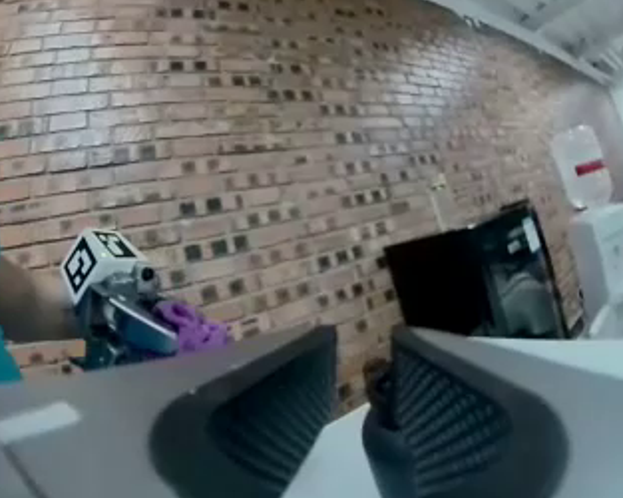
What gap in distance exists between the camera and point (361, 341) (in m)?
1.00

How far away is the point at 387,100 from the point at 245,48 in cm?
62.7

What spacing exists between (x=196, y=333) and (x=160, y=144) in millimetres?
737

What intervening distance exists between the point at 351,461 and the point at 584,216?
1491mm

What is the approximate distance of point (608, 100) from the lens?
123.55 inches

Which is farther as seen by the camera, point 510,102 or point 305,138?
point 510,102

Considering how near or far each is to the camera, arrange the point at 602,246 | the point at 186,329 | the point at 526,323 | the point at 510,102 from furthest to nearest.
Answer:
1. the point at 510,102
2. the point at 602,246
3. the point at 526,323
4. the point at 186,329

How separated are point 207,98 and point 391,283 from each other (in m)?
0.89

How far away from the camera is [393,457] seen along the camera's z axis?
25.9 centimetres

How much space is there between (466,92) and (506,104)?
1.442 ft

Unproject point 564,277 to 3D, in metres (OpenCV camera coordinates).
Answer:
(1.618, 0.260, 1.575)

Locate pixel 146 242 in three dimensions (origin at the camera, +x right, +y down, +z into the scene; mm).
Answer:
(-451, -7, 795)

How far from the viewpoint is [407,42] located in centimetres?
127.7

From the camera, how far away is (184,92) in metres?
0.86

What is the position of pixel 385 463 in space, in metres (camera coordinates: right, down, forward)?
(0.064, 0.213, 0.269)

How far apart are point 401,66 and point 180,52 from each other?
99.3 centimetres

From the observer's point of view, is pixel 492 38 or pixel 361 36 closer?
pixel 361 36

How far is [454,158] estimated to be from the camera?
128.6cm

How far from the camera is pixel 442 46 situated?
1391 millimetres

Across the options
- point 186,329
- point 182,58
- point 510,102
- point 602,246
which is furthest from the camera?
point 510,102

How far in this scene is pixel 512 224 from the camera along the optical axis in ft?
2.48

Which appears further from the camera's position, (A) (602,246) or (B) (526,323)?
(A) (602,246)

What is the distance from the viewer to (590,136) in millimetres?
1042
